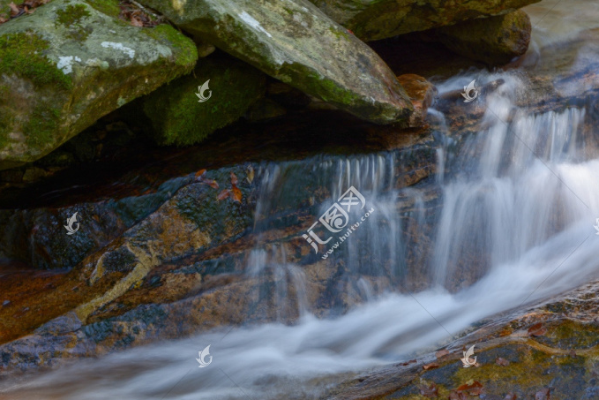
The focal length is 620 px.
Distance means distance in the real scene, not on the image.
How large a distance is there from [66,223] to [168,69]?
186cm

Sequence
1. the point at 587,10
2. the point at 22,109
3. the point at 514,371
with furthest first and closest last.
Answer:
the point at 587,10 → the point at 22,109 → the point at 514,371

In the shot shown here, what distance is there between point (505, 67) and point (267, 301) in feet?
16.1

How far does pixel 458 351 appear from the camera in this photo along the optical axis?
4798 millimetres

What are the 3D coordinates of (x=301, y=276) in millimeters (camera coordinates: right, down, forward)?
(20, 767, 6210)

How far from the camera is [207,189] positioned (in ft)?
20.8

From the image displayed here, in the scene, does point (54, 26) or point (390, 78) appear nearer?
point (54, 26)

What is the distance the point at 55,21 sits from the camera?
539 cm

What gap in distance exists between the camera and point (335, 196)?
6682mm

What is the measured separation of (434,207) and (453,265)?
68cm

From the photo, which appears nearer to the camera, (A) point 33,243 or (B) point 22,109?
(B) point 22,109

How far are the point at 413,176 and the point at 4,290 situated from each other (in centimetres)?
428

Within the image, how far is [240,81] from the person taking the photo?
685 cm

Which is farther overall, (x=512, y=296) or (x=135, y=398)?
(x=512, y=296)

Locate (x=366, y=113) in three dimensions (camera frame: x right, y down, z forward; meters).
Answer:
(0.70, -0.89, 6.47)

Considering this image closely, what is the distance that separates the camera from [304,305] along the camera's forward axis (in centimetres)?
612

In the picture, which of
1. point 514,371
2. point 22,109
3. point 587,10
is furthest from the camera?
point 587,10

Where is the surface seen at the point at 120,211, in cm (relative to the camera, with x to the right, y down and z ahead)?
(-176, 12, 627)

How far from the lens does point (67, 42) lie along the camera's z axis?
5.25 meters

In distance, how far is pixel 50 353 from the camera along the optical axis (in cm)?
529

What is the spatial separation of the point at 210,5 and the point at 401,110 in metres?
2.24

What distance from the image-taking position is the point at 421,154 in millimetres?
6956

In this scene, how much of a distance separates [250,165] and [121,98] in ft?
4.81
